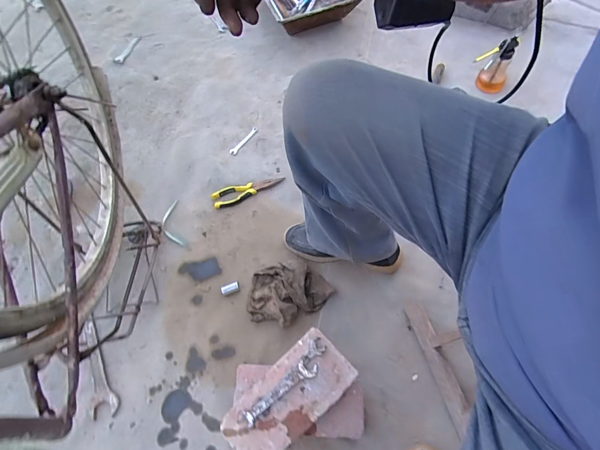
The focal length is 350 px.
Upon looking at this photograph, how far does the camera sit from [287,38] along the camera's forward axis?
3.752 feet

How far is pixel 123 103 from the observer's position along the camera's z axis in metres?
1.034

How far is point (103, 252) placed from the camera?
0.658 metres

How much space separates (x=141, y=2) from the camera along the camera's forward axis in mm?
1282

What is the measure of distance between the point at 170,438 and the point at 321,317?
1.211 feet

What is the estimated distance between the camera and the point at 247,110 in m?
1.031

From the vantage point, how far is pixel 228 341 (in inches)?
28.71

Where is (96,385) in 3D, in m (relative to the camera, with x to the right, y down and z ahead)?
(-0.404, 0.319, 0.688)

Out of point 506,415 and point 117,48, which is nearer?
point 506,415

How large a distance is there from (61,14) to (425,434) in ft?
3.389

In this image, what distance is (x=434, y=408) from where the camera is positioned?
0.668 m

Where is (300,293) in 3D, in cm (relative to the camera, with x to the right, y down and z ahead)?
(0.2, 14.6, 73.6)

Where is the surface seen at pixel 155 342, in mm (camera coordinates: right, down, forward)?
(-307, 250, 733)

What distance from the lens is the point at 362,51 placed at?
3.845 ft

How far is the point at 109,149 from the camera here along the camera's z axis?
0.759 metres

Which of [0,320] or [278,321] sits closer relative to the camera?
[0,320]

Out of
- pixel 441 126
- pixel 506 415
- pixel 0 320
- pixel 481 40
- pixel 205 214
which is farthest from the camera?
pixel 481 40

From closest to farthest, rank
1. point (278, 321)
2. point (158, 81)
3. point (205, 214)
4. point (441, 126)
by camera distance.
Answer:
point (441, 126)
point (278, 321)
point (205, 214)
point (158, 81)

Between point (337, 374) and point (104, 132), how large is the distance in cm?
68.7

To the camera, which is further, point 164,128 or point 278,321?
point 164,128

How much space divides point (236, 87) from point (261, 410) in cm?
90.4

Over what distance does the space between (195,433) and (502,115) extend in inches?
28.36

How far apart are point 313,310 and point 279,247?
0.176 metres
